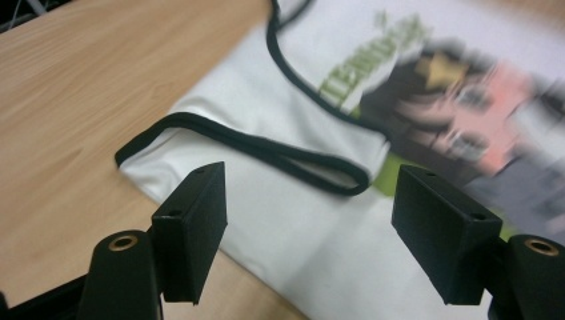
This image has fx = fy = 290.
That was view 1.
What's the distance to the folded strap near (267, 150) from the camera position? 19.1 cm
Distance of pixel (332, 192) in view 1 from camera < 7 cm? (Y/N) N
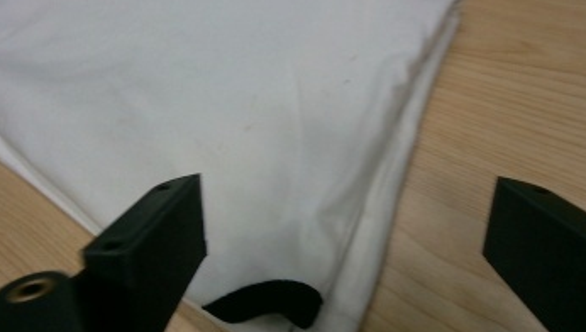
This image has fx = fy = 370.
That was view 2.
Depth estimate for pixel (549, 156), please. 13.4 cm
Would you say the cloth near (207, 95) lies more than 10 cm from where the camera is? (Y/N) Y
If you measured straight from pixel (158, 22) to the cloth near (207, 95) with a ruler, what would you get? 7.5 cm
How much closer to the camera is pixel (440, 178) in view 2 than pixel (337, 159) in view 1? 3.6 cm
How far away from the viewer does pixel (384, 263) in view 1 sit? 15.4 cm
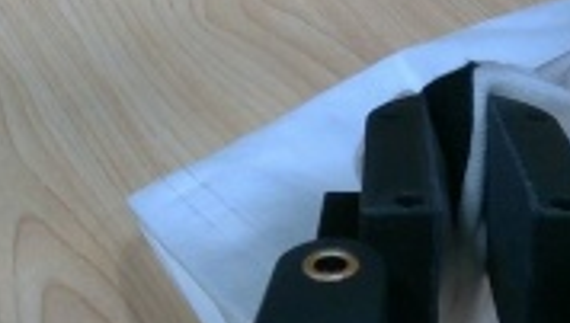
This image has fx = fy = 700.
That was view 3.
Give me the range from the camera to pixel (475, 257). 10.3 cm
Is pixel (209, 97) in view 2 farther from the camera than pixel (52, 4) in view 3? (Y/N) N
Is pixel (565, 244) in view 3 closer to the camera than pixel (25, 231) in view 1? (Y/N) Y
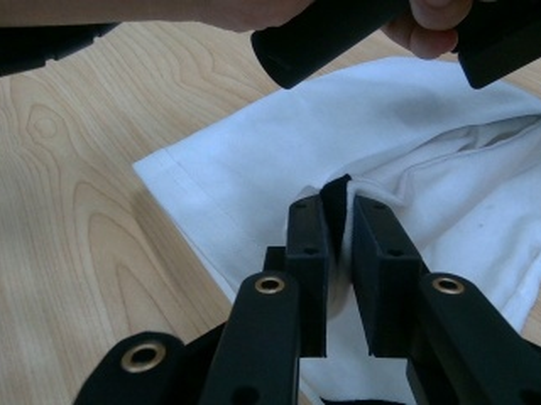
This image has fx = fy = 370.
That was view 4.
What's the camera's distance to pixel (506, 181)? 17.1 cm
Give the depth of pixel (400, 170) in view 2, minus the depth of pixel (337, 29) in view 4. 3.0 cm
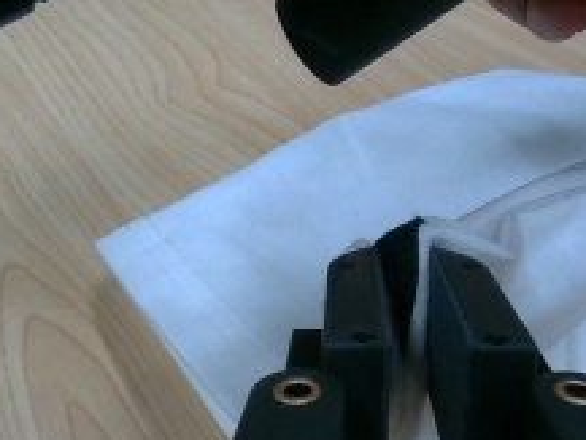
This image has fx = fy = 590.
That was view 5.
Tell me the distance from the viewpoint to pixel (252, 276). 20.0 cm
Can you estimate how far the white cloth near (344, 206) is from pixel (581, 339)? 9.4 cm
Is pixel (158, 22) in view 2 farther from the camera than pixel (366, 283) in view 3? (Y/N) Y
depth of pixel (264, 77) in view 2 17.8 cm
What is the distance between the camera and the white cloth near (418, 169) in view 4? 15.9 cm
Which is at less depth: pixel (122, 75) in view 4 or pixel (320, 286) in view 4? pixel (320, 286) in view 4
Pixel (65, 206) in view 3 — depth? 23.8 cm
